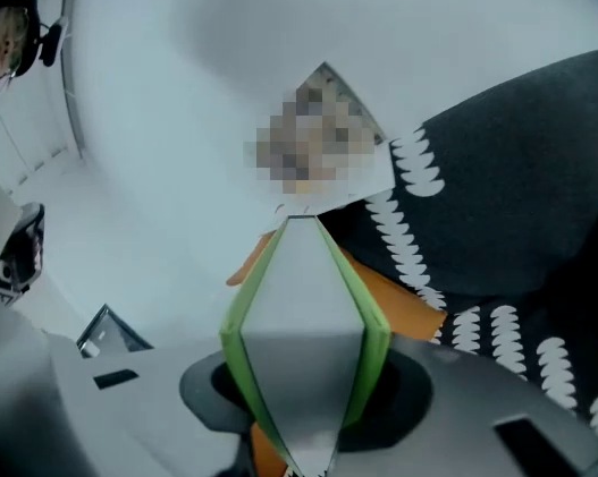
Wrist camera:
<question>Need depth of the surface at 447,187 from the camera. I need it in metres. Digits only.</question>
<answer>0.173</answer>
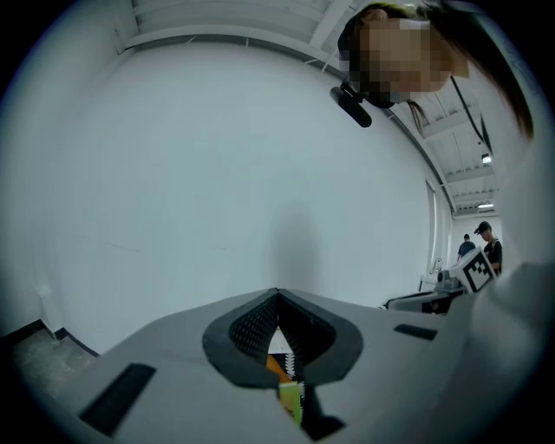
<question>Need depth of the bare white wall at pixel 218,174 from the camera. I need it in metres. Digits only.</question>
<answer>0.504</answer>
